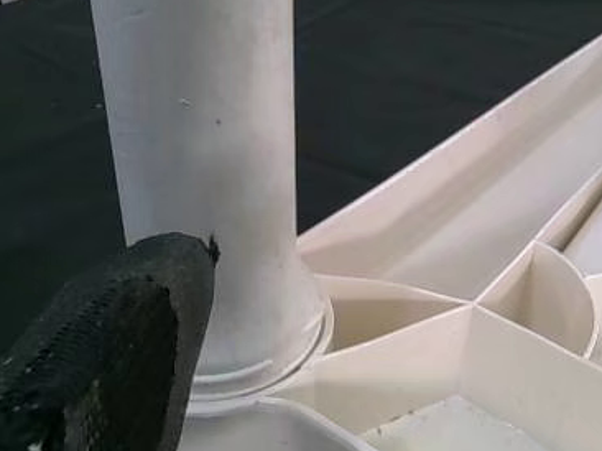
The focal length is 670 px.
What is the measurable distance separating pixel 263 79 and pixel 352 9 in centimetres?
44.4

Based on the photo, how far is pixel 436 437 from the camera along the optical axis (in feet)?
0.616

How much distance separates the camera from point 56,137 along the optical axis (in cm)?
38.2

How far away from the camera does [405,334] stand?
18.6 cm

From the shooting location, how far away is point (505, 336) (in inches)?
7.20

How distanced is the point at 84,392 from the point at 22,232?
10.45 inches

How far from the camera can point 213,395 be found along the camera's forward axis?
0.566 feet

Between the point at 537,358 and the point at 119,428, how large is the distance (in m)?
0.133

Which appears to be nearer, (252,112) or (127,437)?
(127,437)

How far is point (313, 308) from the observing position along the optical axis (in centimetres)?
18.5

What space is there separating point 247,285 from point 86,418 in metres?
0.097

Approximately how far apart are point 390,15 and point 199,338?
0.505 meters

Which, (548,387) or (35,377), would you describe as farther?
(548,387)

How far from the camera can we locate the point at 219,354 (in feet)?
0.555

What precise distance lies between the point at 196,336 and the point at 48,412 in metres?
0.029

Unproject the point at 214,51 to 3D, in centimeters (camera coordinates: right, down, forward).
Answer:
(-1.8, -3.7, 14.0)

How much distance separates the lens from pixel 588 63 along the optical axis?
0.367m

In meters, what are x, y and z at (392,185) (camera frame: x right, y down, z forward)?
(0.033, -0.015, 0.241)

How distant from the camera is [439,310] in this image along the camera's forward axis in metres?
0.205

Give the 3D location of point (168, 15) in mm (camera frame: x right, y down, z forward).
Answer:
(-27, -43, 136)
